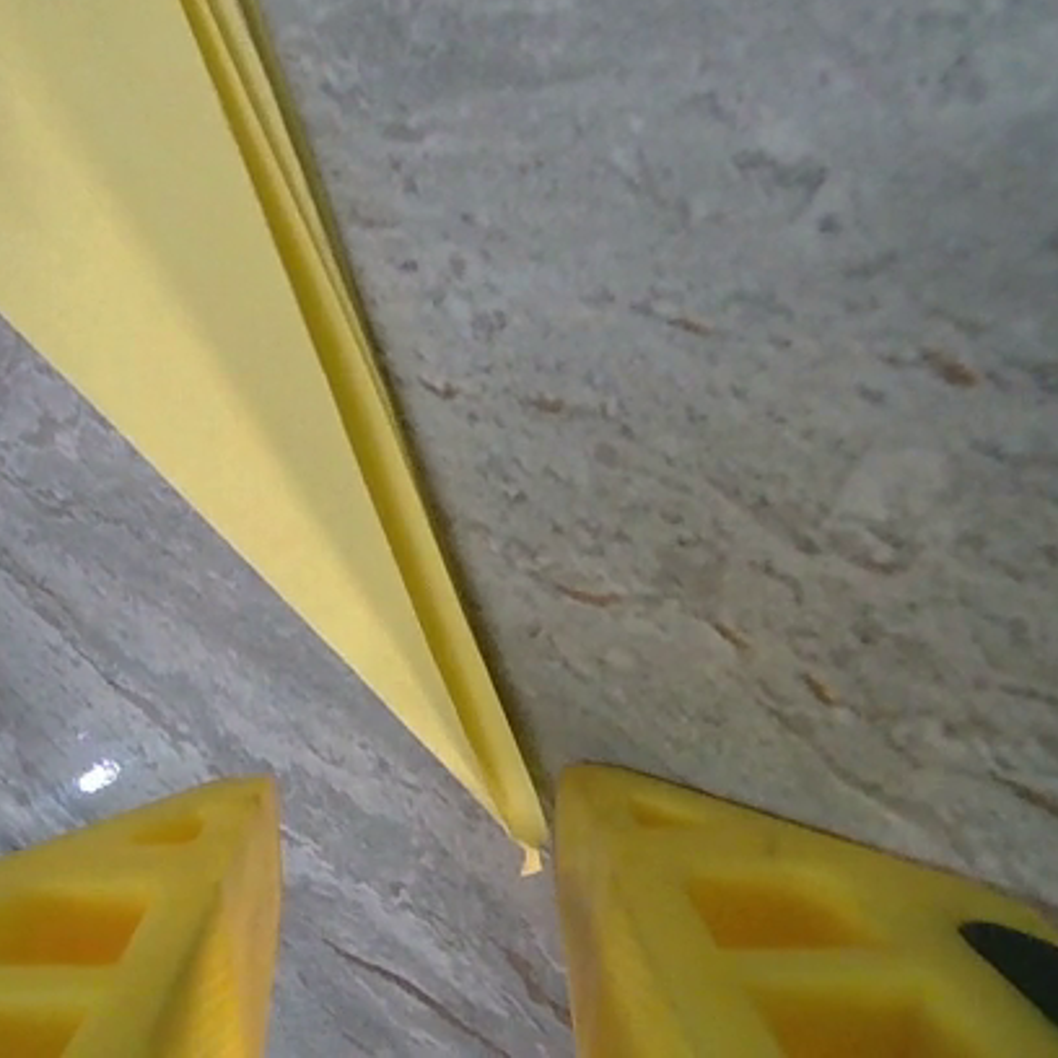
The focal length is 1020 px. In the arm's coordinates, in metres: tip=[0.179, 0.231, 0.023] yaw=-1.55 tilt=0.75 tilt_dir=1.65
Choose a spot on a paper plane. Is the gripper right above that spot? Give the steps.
Paper plane: at (19, 154)
Where the gripper would land: (479, 767)
Offset right in the image ≈ -0.067 m
Offset up in the image ≈ 0.050 m
Image right, in the arm's axes = (cos(yaw), sin(yaw)) = (cos(-1.55), sin(-1.55)) = (0.021, -1.000)
Image up, in the arm's axes = (-sin(yaw), cos(yaw)) = (1.000, 0.021)
Move = offset right × image right + offset up × image up = -0.067 × (0.021, -1.000) + 0.050 × (1.000, 0.021) = (0.049, 0.068) m
Target = tip + move = (0.179, 0.231) + (0.049, 0.068) = (0.228, 0.299) m
Distance to move = √(0.049² + 0.068²) = 0.084 m
Lined up (within 0.02 m)? 0.084 ≥ 0.02, so no
